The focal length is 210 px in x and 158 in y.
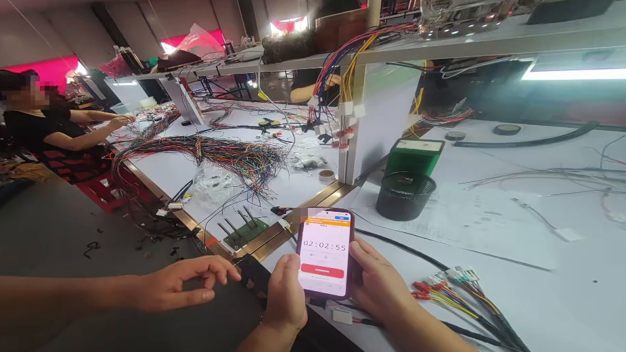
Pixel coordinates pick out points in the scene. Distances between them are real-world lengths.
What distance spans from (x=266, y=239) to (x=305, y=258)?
0.137 metres

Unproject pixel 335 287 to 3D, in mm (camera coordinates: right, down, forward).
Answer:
(30, 214, 316)

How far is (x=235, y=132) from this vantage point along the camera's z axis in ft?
3.170

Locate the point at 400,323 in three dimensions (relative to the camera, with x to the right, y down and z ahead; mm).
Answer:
(99, 232, 273)

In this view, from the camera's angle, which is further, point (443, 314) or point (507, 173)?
point (507, 173)

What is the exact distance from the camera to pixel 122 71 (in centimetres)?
110.2

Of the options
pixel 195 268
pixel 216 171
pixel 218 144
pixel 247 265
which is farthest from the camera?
pixel 218 144

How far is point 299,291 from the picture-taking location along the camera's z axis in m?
0.285

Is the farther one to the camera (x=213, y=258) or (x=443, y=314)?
(x=443, y=314)

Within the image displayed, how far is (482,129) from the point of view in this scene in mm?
791

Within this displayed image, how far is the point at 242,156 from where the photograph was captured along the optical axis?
0.711 meters

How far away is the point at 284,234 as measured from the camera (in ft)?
1.481

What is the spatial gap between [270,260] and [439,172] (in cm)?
49.1

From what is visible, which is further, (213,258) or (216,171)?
(216,171)

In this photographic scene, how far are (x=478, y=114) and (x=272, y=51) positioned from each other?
2.435 feet

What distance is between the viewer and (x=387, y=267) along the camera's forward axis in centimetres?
30.7

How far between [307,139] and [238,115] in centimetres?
62.4

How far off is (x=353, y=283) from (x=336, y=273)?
2.7 centimetres

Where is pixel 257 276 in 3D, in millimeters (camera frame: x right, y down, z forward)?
(-101, 242, 364)

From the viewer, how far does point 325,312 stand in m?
0.321

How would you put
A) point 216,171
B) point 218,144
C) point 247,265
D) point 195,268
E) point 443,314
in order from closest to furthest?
point 195,268
point 443,314
point 247,265
point 216,171
point 218,144

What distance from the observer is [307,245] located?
339mm

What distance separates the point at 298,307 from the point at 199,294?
0.130 metres
